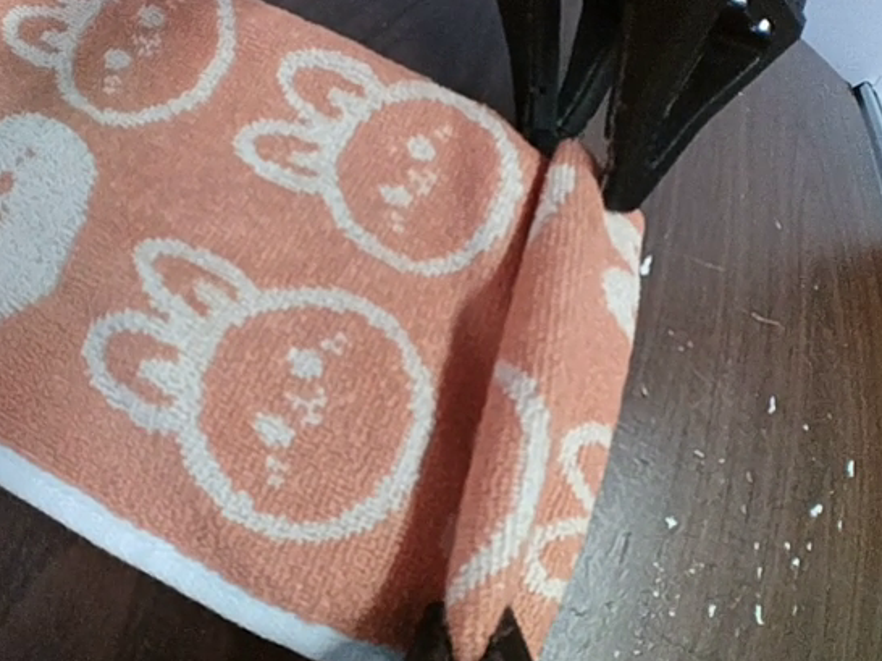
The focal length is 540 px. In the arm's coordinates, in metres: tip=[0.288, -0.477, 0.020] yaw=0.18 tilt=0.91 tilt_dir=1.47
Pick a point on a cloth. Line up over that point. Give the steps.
Cloth: at (281, 325)
Where the gripper would land: (451, 623)
Offset right in the image ~ -0.040 m
Offset up in the image ~ 0.053 m
Image right, in the arm's axes = (cos(yaw), sin(yaw)) = (cos(0.18), sin(0.18)) = (0.984, 0.179)
Image up, in the arm's axes = (-sin(yaw), cos(yaw)) = (-0.179, 0.984)
Move = offset right * image right + offset up * image up = -0.040 * (0.984, 0.179) + 0.053 * (-0.179, 0.984) = (-0.049, 0.045) m
Goal = tip + move = (0.288, -0.477) + (-0.049, 0.045) = (0.239, -0.432) m
Length of the move = sqrt((-0.049)**2 + 0.045**2) = 0.067 m
Already lined up (within 0.02 m)? 0.067 >= 0.02, so no
